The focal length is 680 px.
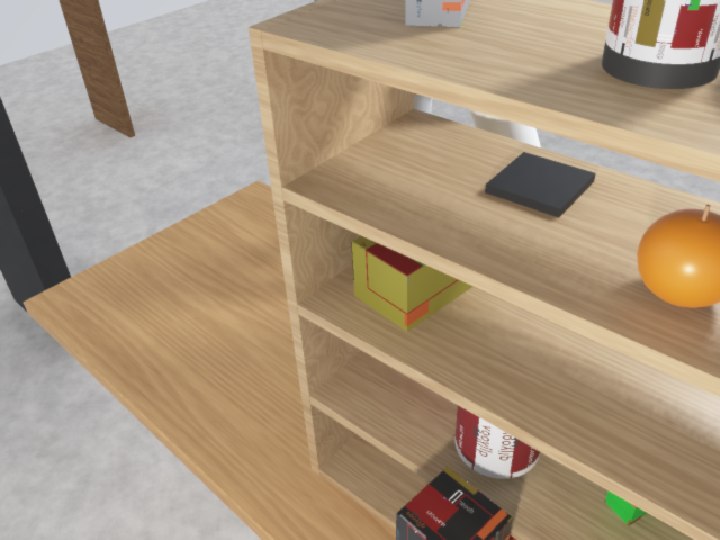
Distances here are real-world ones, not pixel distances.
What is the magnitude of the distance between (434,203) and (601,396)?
0.693 feet

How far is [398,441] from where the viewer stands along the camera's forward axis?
2.293 feet

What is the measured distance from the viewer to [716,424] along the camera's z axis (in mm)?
534

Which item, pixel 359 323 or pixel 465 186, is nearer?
pixel 465 186

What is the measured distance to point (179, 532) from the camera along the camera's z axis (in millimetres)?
1666

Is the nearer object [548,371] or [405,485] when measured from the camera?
[548,371]

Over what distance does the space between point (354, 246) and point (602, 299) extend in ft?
0.81

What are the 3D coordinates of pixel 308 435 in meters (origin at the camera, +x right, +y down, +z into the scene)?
(-0.061, 0.197, 0.806)

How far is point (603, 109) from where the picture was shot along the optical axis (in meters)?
0.38

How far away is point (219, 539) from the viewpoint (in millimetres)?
1647

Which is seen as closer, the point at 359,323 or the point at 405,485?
the point at 359,323

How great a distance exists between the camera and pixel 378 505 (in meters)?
0.79

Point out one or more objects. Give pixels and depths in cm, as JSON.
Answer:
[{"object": "tile", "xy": [540, 183], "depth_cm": 55.6}]

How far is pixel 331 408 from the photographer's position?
737 millimetres

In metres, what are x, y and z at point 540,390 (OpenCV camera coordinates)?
(0.151, 0.101, 0.569)

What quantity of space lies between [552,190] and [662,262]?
145 mm

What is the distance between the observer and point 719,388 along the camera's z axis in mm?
399
